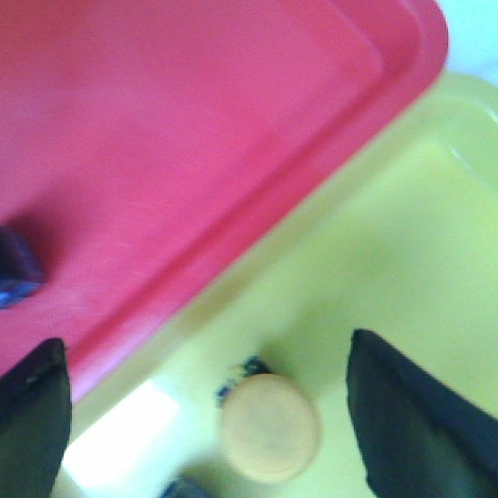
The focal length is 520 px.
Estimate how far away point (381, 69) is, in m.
0.277
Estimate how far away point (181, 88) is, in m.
0.284
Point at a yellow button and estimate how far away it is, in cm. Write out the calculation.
Position in the image: (269, 418)
Opposite edges: (220, 428), (319, 428)
Apparent span = 319 − 220 = 99 px
Physical span ≈ 3.5 cm
Depth = focal length × physical span / apparent span = 520 × 3.5 / 99 = 18.4 cm
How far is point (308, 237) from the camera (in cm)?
26.9
